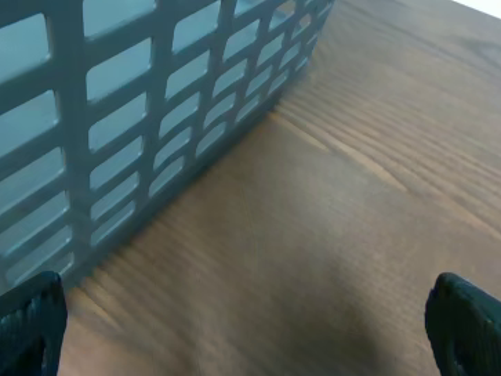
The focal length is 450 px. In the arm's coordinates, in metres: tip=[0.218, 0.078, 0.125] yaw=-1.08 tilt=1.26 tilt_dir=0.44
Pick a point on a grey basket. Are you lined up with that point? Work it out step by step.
Grey basket: pixel (57, 36)
Spot straight below the gripper: below the picture
Gap right in the picture ≈ -0.049 m
Gap up in the picture ≈ 0.048 m
Picture right, in the arm's axes = (cos(yaw), sin(yaw)) = (cos(-1.08), sin(-1.08)) = (0.471, -0.882)
Picture up, in the arm's axes = (-sin(yaw), cos(yaw)) = (0.882, 0.471)
Move = gap right × picture right + gap up × picture up = -0.049 × (0.471, -0.882) + 0.048 × (0.882, 0.471) = (0.019, 0.066) m
New position = tip + move = (0.218, 0.078) + (0.019, 0.066) = (0.237, 0.144) m
Length of the move = √(0.019² + 0.066²) = 0.069 m
Lined up (within 0.02 m)? 0.069 ≥ 0.02, so no
